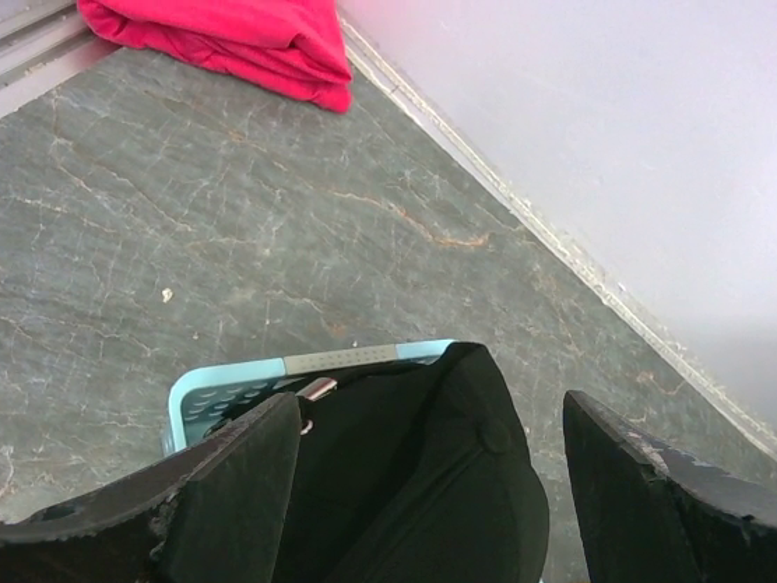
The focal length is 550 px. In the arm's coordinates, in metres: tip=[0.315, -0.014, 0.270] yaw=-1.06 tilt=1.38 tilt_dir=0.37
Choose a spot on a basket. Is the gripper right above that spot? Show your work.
Basket: pixel (200, 397)
Spot straight below the gripper: (194, 515)
Offset right in the picture ≈ -0.023 m
Offset up in the picture ≈ 0.051 m
Picture right, in the arm's axes = (cos(yaw), sin(yaw)) = (cos(-1.06), sin(-1.06)) = (0.489, -0.872)
Picture up, in the arm's axes = (-sin(yaw), cos(yaw)) = (0.872, 0.489)
Move = offset right · picture right + offset up · picture up = -0.023 · (0.489, -0.872) + 0.051 · (0.872, 0.489) = (0.033, 0.045) m
Target = tip + move = (0.315, -0.014) + (0.033, 0.045) = (0.348, 0.031) m
Length of the move = √(0.033² + 0.045²) = 0.056 m
Lined up (within 0.02 m)? 0.056 ≥ 0.02, so no
